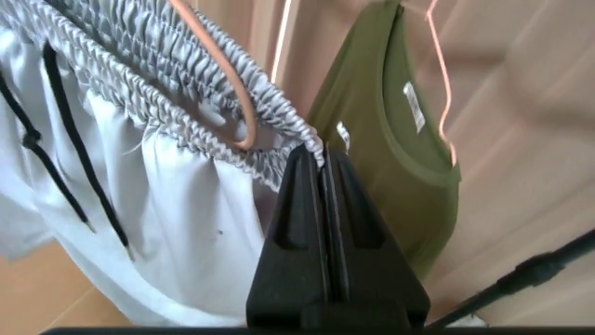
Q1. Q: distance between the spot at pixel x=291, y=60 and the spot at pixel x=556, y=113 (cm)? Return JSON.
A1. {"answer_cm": 47.7}

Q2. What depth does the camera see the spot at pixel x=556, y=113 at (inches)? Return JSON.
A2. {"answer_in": 19.1}

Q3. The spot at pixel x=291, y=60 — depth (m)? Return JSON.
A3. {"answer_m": 0.637}

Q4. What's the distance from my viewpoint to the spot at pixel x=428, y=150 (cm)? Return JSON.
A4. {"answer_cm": 29.3}

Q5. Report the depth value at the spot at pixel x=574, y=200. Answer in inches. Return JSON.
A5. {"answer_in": 22.7}

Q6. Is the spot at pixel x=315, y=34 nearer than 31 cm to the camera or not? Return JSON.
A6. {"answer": false}

